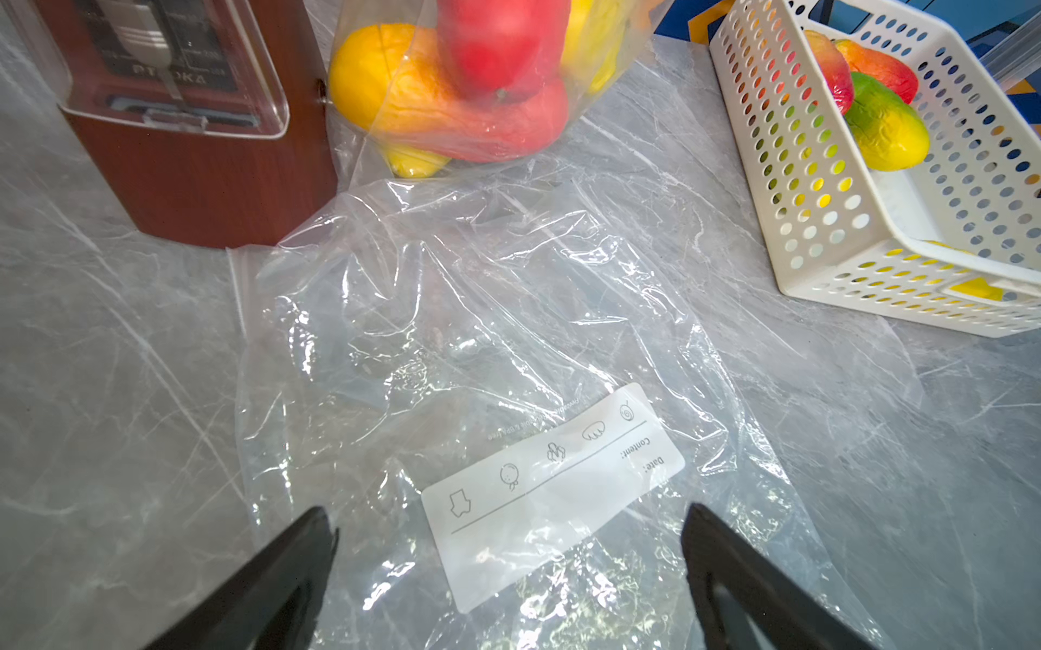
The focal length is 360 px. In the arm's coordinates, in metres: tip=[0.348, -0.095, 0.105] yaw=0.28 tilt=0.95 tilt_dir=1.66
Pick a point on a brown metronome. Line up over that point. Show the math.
Brown metronome: pixel (190, 86)
Where the gripper would land: (462, 519)
Gap right in the image ≈ -0.122 m
Gap up in the image ≈ 0.139 m
Image right, in the arm's axes = (cos(yaw), sin(yaw)) = (cos(0.28), sin(0.28)) = (0.961, 0.276)
Image up, in the arm's axes = (-sin(yaw), cos(yaw)) = (-0.276, 0.961)
Move = gap right * image right + gap up * image up = -0.122 * (0.961, 0.276) + 0.139 * (-0.276, 0.961) = (-0.156, 0.100) m
Goal = tip + move = (0.348, -0.095) + (-0.156, 0.100) = (0.192, 0.005) m
Length of the move = sqrt((-0.156)^2 + 0.100^2) = 0.185 m
Lined up already (within 0.02 m)? 0.185 >= 0.02, so no
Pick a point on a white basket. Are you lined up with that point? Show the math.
White basket: pixel (858, 226)
Where the gripper would land: (462, 519)
Gap right in the image ≈ 0.237 m
Gap up in the image ≈ 0.155 m
Image right, in the arm's axes = (cos(yaw), sin(yaw)) = (cos(0.28), sin(0.28)) = (0.961, 0.276)
Image up, in the arm's axes = (-sin(yaw), cos(yaw)) = (-0.276, 0.961)
Move = gap right * image right + gap up * image up = 0.237 * (0.961, 0.276) + 0.155 * (-0.276, 0.961) = (0.185, 0.214) m
Goal = tip + move = (0.348, -0.095) + (0.185, 0.214) = (0.533, 0.119) m
Length of the move = sqrt(0.185^2 + 0.214^2) = 0.283 m
Lined up (within 0.02 m)? 0.283 >= 0.02, so no
